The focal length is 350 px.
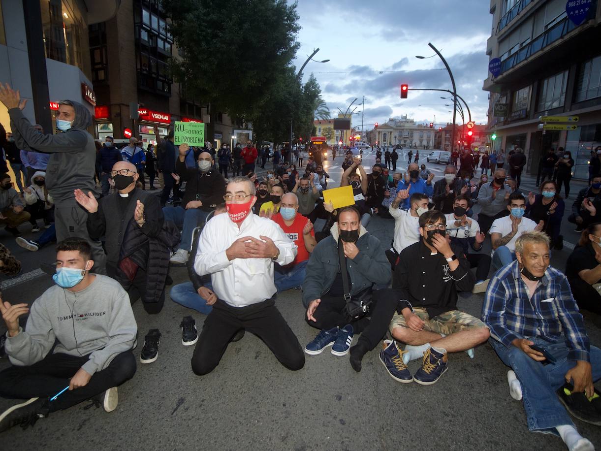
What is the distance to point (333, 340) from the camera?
12.3 ft

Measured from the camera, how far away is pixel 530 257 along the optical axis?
120 inches

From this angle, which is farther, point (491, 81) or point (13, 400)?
point (491, 81)

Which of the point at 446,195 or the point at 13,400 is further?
the point at 446,195

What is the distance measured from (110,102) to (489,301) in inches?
1230

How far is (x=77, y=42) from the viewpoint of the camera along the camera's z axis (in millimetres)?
18102

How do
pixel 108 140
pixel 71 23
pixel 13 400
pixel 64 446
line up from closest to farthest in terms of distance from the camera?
pixel 64 446
pixel 13 400
pixel 108 140
pixel 71 23

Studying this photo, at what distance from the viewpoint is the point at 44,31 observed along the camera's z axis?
48.1ft

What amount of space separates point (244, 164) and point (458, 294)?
1536cm

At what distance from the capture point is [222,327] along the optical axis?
3.42m

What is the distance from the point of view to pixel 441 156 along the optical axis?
4129cm

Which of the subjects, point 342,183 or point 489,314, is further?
point 342,183

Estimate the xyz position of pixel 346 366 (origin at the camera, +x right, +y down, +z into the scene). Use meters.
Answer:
(0.44, 1.36, 3.42)

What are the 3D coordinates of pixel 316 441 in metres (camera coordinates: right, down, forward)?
(0.12, 1.53, 2.50)

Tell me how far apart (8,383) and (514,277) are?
419 centimetres

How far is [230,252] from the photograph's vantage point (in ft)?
10.4

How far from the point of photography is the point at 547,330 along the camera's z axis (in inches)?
121

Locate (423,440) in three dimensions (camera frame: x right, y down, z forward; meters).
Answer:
(0.87, 1.52, 2.52)

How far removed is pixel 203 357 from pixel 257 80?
60.3 ft

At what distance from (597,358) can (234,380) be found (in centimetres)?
305

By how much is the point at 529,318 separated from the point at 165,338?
3619 mm

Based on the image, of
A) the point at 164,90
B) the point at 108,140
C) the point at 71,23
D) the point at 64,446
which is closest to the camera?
the point at 64,446

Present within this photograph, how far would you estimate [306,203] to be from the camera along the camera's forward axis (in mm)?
8173
